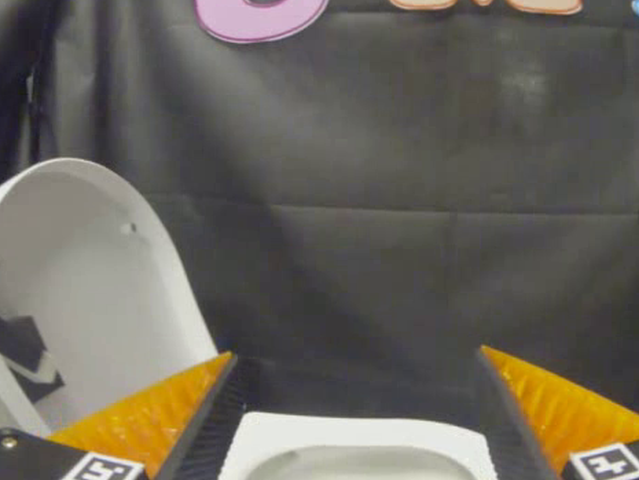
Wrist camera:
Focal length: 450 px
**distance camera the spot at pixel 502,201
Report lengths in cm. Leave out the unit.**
75.2

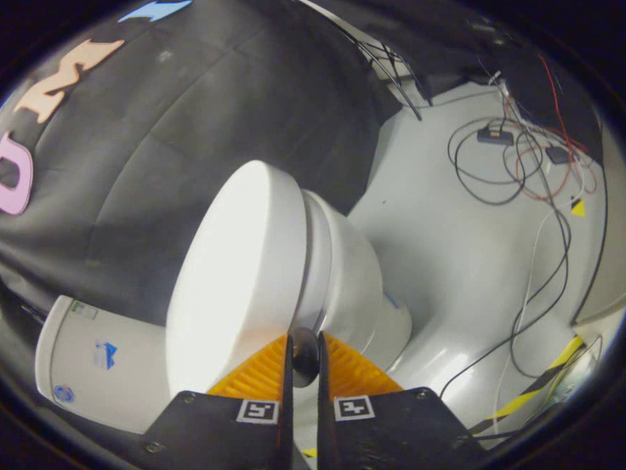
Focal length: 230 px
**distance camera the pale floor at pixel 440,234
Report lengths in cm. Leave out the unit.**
51.6

